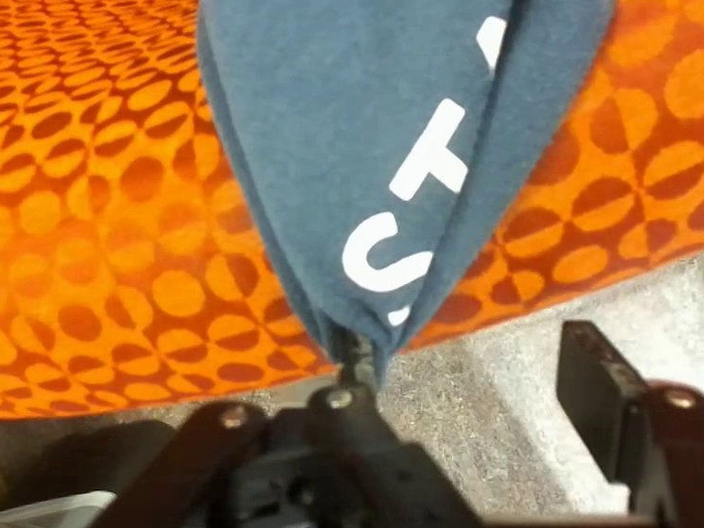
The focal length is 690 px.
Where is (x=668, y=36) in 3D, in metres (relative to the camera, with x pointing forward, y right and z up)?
(0.135, 0.061, 0.044)

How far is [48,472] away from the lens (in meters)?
1.38

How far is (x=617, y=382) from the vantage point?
0.14 meters

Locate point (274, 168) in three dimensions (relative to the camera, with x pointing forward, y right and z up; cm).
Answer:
(14.5, -1.6, 2.0)

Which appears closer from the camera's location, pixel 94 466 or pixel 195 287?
pixel 195 287

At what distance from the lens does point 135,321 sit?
0.18m

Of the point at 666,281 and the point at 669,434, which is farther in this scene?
the point at 666,281

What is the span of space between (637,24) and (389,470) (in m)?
0.10

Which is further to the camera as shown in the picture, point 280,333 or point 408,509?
point 280,333

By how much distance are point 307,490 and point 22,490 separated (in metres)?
1.48

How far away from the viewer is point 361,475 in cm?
9.6

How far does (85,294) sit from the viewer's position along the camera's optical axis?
178 mm

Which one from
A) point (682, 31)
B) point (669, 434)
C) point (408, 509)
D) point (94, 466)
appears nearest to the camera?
point (408, 509)

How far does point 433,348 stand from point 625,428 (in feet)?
3.60

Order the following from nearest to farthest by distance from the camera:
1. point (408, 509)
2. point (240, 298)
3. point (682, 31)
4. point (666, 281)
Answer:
point (408, 509) → point (682, 31) → point (240, 298) → point (666, 281)

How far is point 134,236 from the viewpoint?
171 mm

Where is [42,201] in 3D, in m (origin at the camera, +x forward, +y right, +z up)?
(0.183, -0.082, 0.017)

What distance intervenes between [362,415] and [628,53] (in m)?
0.09

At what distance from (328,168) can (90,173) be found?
74mm

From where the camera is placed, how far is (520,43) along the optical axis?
129 mm

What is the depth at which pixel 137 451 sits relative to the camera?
4.169 ft

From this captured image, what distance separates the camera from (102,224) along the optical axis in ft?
0.57

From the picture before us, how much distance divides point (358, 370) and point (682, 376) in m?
1.26
